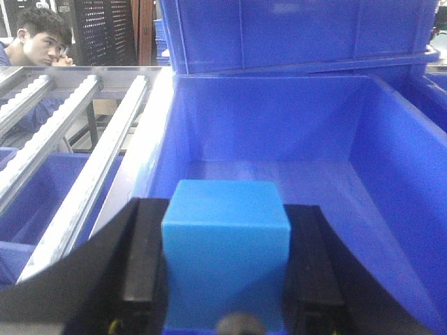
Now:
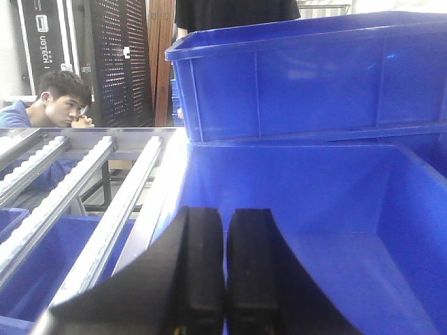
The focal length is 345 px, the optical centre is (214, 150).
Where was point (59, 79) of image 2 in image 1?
[36, 16]
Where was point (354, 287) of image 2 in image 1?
[325, 203]
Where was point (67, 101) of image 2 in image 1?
[45, 39]
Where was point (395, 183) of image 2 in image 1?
[367, 112]
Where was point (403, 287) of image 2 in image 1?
[367, 202]
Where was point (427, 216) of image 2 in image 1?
[392, 138]
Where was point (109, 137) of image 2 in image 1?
[94, 76]
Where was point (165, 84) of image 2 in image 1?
[148, 26]
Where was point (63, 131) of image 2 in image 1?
[47, 70]
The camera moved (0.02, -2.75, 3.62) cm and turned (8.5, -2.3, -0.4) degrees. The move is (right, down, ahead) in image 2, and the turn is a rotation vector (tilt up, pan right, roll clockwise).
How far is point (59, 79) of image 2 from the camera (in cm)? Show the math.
Same point in image 1: (36, 16)
Lens distortion: small
Corrected for the turn = (36, 16) rotated by (-8.5, 2.3, 0.4) degrees = (61, 73)
Disparity in y = 73 - 79 = -6 px, too small to triangulate
Estimated depth ≈ 143.8 cm
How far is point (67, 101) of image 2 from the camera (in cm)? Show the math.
Same point in image 1: (45, 39)
Lens distortion: small
Corrected for the turn = (45, 39) rotated by (-8.5, 2.3, 0.4) degrees = (68, 94)
Disparity in y = 94 - 101 = -7 px, too small to triangulate
Estimated depth ≈ 144.7 cm
